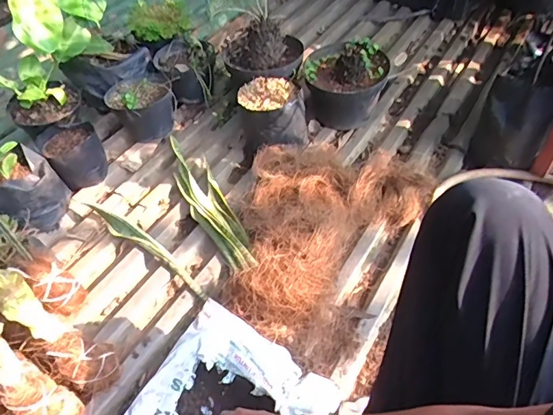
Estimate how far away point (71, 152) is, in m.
1.026
